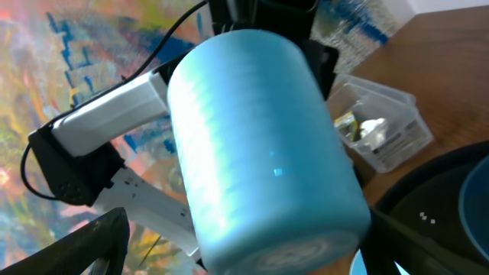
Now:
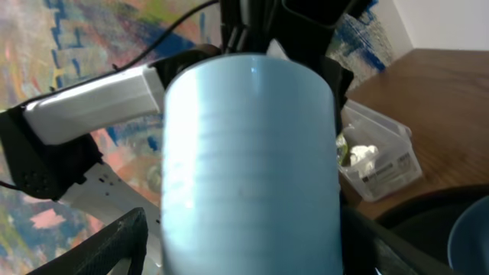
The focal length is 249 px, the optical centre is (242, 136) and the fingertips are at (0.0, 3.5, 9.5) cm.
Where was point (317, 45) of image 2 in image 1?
[301, 29]
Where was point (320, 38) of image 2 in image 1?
[302, 22]
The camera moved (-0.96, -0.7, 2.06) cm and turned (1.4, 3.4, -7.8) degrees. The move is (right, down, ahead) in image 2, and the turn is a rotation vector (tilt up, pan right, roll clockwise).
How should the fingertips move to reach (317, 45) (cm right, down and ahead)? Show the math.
In image 1: (301, 29)
Lens distortion: small
With the camera's turn undone = (301, 29) rotated by (-1.4, -3.4, 7.8) degrees = (298, 45)
Disparity in x = 298 - 317 = -19 px
Pixels from centre = 298 - 242 = 56 px
Depth = (focal length · move right - pixels from centre · move ahead) / disparity = (249 · (-0.96) - 56 · 2.06) / (-19) = (-239.04 - 115.36) / (-19) = -354.4 / (-19) = 18.7 cm
Right of the camera = (x - centre x) · depth / focal length = (317 - 242) · 18.7 / 249 = 5.6 cm
Down from the camera = (y - centre y) · depth / focal length = (45 - 136) · 18.7 / 249 = -6.8 cm
Offset = (right, down, depth) - fingertips = (5.6, -6.8, 18.7) - (0.0, 3.5, 9.5) = (5.6, -10.3, 9.2) cm
If I closed now, would that point be between the fingertips? no
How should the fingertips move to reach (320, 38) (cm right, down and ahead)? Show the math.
In image 1: (302, 22)
Lens distortion: small
With the camera's turn undone = (302, 22) rotated by (-1.4, -3.4, 7.8) degrees = (300, 39)
Disparity in x = 300 - 320 = -20 px
Pixels from centre = 300 - 242 = 58 px
Depth = (focal length · move right - pixels from centre · move ahead) / disparity = (249 · (-0.96) - 58 · 2.06) / (-20) = (-239.04 - 119.48) / (-20) = -358.52 / (-20) = 17.9 cm
Right of the camera = (x - centre x) · depth / focal length = (320 - 242) · 17.9 / 249 = 5.6 cm
Down from the camera = (y - centre y) · depth / focal length = (38 - 136) · 17.9 / 249 = -7.0 cm
Offset = (right, down, depth) - fingertips = (5.6, -7.0, 17.9) - (0.0, 3.5, 9.5) = (5.6, -10.5, 8.4) cm
If I closed now, would that point be between the fingertips? no
